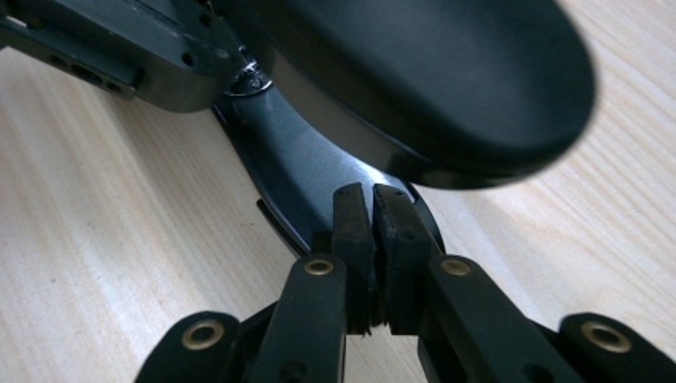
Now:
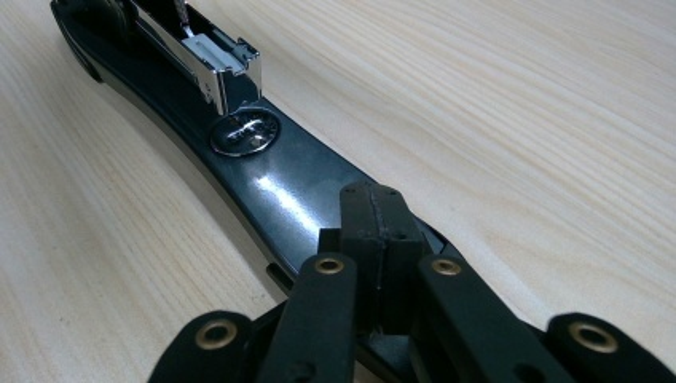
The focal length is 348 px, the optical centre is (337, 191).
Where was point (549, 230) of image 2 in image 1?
[526, 194]
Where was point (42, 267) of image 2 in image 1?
[70, 177]
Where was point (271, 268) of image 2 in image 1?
[260, 200]
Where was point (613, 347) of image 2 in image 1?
on the gripper
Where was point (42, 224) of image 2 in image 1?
[67, 138]
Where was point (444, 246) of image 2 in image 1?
[414, 200]
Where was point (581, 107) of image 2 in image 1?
[605, 67]
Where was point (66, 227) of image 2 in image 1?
[87, 143]
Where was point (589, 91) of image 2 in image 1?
[622, 49]
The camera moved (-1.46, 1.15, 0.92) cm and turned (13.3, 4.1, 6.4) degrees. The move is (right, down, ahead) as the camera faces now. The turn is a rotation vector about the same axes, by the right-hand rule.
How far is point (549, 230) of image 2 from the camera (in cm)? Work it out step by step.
Match in image 1: (526, 194)
Lens distortion: small
Corrected for the turn = (526, 194) rotated by (-13.3, -4.1, -6.4) degrees = (502, 255)
Shift in x = 502 − 549 = -47 px
Pixels from centre = 502 − 337 = 165 px
Depth = (focal length × move right − pixels from centre × move ahead) ÷ shift = (348 × (-1.46) − 165 × 0.92) ÷ (-47) = (-508.08 − 151.8) ÷ (-47) = -659.88 ÷ (-47) = 14.0 cm
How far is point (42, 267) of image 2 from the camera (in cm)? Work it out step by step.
Match in image 1: (70, 177)
Lens distortion: small
Corrected for the turn = (70, 177) rotated by (-13.3, -4.1, -6.4) degrees = (24, 295)
Shift in y = 295 − 267 = 28 px
Pixels from centre = 295 − 191 = 104 px
Depth = (focal length × move down − pixels from centre × move ahead) ÷ shift = (348 × 1.15 − 104 × 0.92) ÷ 28 = (400.2 − 95.68) ÷ 28 = 304.52 ÷ 28 = 10.9 cm
